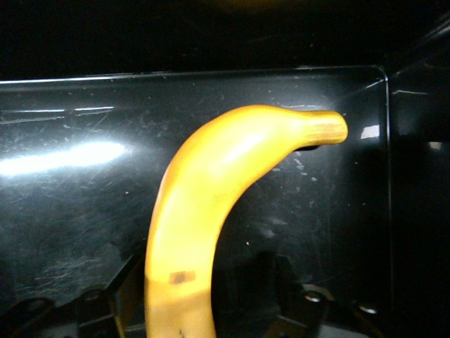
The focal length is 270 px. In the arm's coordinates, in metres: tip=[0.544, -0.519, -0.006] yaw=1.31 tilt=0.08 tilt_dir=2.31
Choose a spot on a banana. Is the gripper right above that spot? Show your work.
Banana: at (230, 153)
Spot straight below the gripper: (210, 275)
Gap right in the image ≈ 0.011 m
Gap up in the image ≈ 0.071 m
Image right, in the arm's axes = (cos(yaw), sin(yaw)) = (cos(1.31), sin(1.31)) = (0.258, 0.966)
Image up, in the arm's axes = (-sin(yaw), cos(yaw)) = (-0.966, 0.258)
Move = gap right × image right + gap up × image up = 0.011 × (0.258, 0.966) + 0.071 × (-0.966, 0.258) = (-0.066, 0.029) m
Goal = tip + move = (0.544, -0.519) + (-0.066, 0.029) = (0.478, -0.490) m
Distance to move = √((-0.066)² + 0.029²) = 0.072 m
Lined up (within 0.02 m)? 0.072 ≥ 0.02, so no
